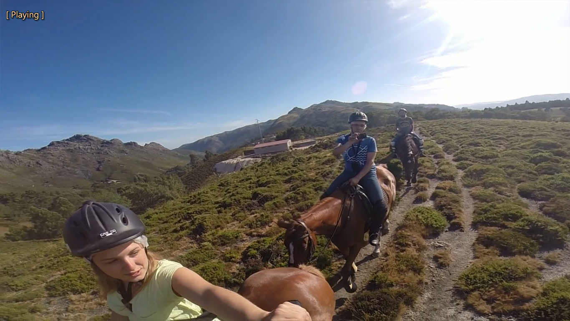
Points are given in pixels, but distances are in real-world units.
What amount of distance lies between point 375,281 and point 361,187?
2.30 meters

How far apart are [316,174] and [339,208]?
14858 millimetres

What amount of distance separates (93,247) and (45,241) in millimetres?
33328

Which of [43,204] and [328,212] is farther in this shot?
[43,204]

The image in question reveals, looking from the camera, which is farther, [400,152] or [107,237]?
[400,152]

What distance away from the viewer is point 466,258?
646cm

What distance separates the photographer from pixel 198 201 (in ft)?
66.7

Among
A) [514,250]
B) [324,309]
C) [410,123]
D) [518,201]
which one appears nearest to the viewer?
[324,309]

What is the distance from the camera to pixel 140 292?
2.00 metres

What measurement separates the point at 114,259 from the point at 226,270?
6.57 m

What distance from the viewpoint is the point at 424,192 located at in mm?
11492

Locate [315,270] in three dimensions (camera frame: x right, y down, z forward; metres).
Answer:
(0.48, 1.72, 3.88)

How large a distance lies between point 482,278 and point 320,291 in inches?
171

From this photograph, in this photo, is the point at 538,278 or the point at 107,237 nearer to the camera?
the point at 107,237

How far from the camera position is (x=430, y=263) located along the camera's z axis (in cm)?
650

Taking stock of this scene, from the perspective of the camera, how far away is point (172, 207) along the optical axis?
66.1ft

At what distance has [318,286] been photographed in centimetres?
352

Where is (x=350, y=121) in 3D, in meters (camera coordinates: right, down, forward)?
(1.61, -0.95, 6.06)

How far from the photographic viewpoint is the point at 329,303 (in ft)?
11.6

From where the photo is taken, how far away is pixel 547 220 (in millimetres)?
7398

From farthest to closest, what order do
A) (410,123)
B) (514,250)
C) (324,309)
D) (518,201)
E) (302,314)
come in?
(410,123), (518,201), (514,250), (324,309), (302,314)

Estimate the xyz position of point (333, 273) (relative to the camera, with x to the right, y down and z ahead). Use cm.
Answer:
(133, 308, 673)

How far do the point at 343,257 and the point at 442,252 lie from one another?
2.67m
